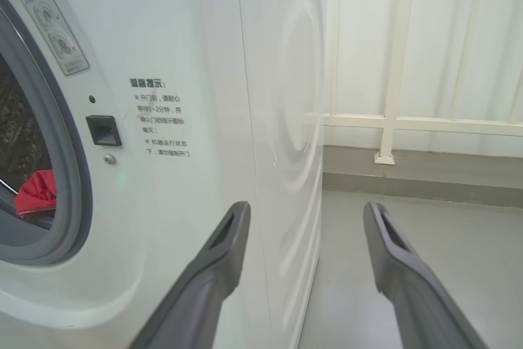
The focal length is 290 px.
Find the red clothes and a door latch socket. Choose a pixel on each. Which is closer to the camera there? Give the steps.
Red clothes: at (37, 193), depth ≈ 34.7 cm
Door latch socket: at (102, 128), depth ≈ 19.6 cm
Compare the depths: 19.6 < 34.7
Answer: door latch socket
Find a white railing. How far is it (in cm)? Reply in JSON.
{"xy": [391, 123], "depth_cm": 96.8}
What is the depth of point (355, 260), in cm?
68.6
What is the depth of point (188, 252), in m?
0.20
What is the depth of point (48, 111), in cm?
19.9
